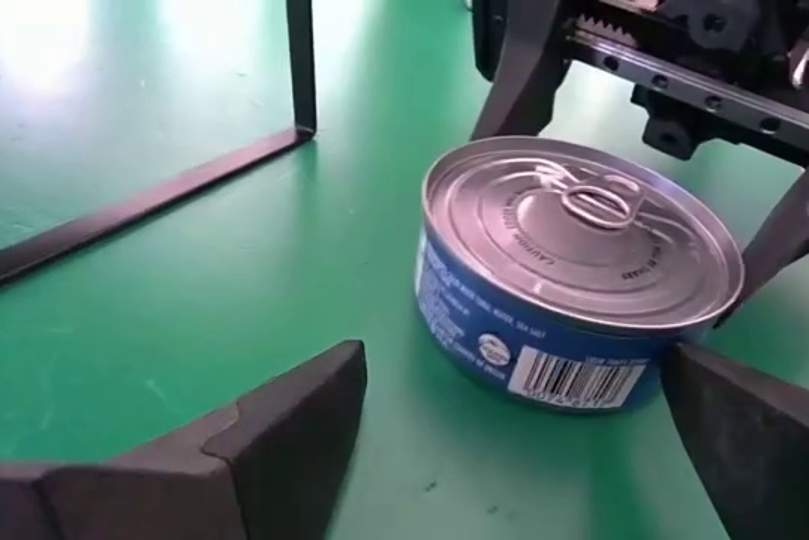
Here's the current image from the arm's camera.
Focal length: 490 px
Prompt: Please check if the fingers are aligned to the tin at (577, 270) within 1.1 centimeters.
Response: no

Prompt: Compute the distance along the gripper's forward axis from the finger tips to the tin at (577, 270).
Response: 0.5 centimeters

